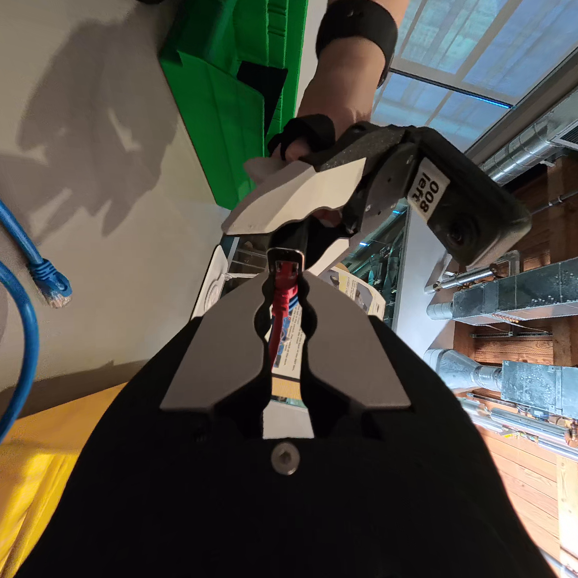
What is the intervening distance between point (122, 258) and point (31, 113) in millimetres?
129

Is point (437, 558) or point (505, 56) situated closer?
point (437, 558)

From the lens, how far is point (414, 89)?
2.619 metres

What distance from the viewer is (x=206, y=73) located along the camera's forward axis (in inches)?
8.44

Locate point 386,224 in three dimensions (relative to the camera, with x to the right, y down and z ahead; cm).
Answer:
(202.0, -132.5, 499.9)

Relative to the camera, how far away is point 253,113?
23.6cm

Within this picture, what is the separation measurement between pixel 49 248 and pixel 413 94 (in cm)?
362.3

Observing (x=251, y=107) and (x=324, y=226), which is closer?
(x=324, y=226)

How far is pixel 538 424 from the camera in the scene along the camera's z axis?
163.8cm

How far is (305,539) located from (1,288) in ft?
0.681

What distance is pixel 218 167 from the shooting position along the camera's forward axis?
13.69 inches

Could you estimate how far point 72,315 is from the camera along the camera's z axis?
0.664ft

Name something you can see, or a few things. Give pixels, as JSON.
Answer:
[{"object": "red cord", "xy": [283, 294]}]

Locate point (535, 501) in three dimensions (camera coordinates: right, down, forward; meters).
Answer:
(2.112, 1.823, 2.079)

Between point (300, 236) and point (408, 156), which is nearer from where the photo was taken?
point (300, 236)

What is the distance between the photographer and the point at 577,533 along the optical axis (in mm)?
1584

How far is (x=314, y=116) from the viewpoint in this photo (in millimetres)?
156

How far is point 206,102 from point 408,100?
346.4 centimetres
